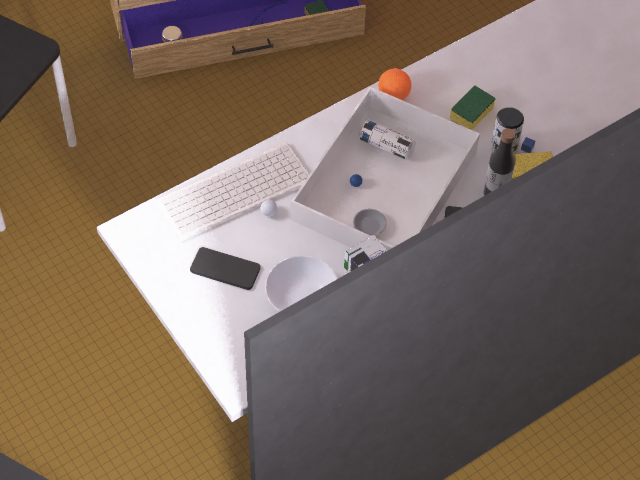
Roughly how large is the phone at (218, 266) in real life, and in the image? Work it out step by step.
True span ≈ 15.3 cm
Edge pixels: (194, 259), (256, 277)
Apparent span = √((256 - 194)² + (277 - 259)²) = 65 px
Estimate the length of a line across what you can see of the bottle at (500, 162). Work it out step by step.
True span ≈ 5.5 cm
Edge pixels: (490, 160), (514, 165)
Apparent span = √((514 - 490)² + (165 - 160)²) = 25 px
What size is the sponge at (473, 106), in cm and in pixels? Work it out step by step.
True span ≈ 10.7 cm
Edge pixels: (458, 123), (486, 93)
Apparent span = √((486 - 458)² + (123 - 93)²) = 41 px
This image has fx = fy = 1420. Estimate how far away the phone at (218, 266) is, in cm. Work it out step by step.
Distance from the camera = focal length × true span / apparent span = 1420 × 15.3 / 65 = 334.2 cm
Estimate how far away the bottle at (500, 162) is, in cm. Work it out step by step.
Distance from the camera = focal length × true span / apparent span = 1420 × 5.5 / 25 = 312.4 cm
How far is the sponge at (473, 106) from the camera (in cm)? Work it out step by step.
Distance from the camera = focal length × true span / apparent span = 1420 × 10.7 / 41 = 370.6 cm
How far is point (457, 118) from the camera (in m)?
3.54
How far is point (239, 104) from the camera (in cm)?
467.8
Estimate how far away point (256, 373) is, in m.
2.75
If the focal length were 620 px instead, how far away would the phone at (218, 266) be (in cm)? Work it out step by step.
Distance from the camera = focal length × true span / apparent span = 620 × 15.3 / 65 = 145.9 cm
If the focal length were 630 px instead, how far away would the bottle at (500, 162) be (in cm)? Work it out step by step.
Distance from the camera = focal length × true span / apparent span = 630 × 5.5 / 25 = 138.6 cm
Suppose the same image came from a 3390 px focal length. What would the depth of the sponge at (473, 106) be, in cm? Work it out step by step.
Distance from the camera = focal length × true span / apparent span = 3390 × 10.7 / 41 = 884.7 cm
